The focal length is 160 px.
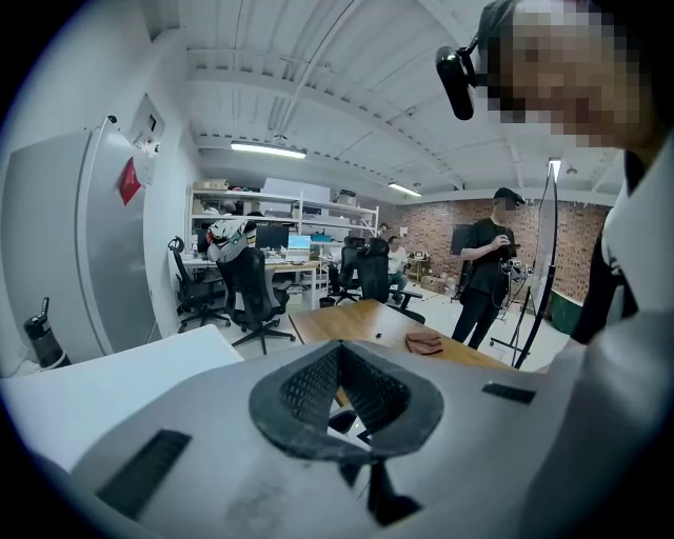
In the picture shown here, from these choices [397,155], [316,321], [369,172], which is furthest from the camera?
[369,172]

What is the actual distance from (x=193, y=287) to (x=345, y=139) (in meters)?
3.197

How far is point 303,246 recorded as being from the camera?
251.1cm

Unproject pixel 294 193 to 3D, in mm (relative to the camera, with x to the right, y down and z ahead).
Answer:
(-1082, -1745, 3635)

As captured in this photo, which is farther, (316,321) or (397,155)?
(397,155)

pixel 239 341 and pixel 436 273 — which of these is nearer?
pixel 239 341

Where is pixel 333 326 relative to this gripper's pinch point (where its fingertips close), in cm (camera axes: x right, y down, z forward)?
(-3.3, 24.6, 61.9)

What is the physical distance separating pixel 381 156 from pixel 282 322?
352.8 centimetres

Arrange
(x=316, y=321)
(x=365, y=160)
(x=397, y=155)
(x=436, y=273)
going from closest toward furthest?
(x=316, y=321)
(x=397, y=155)
(x=365, y=160)
(x=436, y=273)

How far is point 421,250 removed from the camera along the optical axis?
14.848 feet

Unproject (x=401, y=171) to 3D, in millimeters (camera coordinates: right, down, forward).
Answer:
(1536, -2275, 3408)

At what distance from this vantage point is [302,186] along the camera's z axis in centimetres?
366.9

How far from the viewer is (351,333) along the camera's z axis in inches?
26.98

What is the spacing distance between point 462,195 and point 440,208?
28.98 inches

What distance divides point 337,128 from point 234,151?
2077mm

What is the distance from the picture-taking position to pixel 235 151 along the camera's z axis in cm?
243.8

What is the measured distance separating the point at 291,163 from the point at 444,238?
14.132 ft

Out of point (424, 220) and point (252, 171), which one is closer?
point (252, 171)

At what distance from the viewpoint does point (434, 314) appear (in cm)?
251.3

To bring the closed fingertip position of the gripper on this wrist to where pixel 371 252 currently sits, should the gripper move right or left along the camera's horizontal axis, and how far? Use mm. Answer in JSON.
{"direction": "right", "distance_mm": 275}

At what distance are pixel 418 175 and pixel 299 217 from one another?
3097mm

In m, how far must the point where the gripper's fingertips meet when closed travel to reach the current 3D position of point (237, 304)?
1.430

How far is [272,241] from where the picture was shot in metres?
2.477

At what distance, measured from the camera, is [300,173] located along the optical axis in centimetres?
317.0

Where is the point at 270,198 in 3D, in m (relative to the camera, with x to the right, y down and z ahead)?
(-1.296, -1.251, 2.757)

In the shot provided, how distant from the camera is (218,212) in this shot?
2391 mm

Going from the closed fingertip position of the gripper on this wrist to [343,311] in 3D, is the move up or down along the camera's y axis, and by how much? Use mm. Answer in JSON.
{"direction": "down", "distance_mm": 220}
